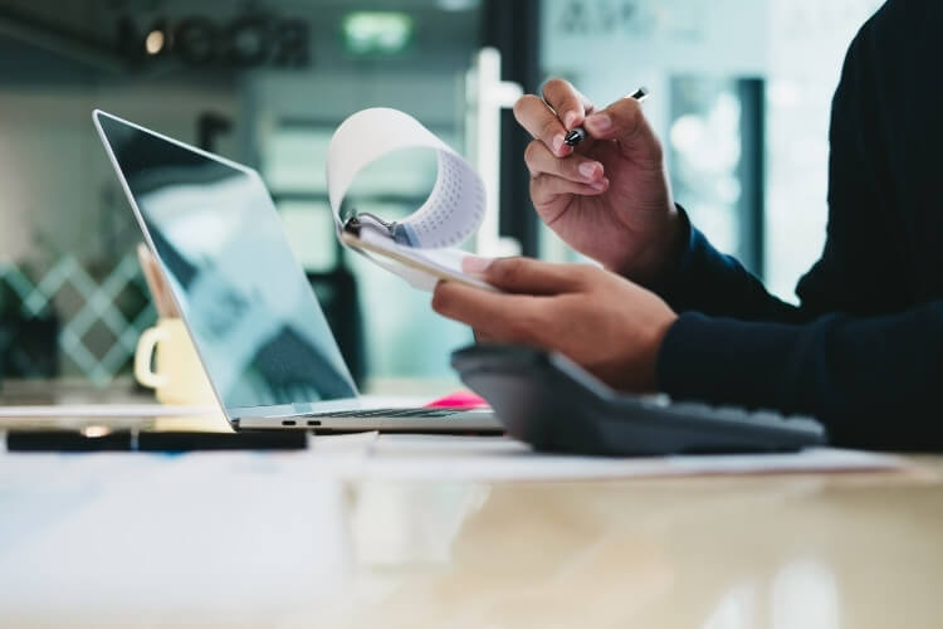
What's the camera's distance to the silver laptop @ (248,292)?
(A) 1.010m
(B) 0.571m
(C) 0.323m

A

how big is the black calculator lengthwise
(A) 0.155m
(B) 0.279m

A

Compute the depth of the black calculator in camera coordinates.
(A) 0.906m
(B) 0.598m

B

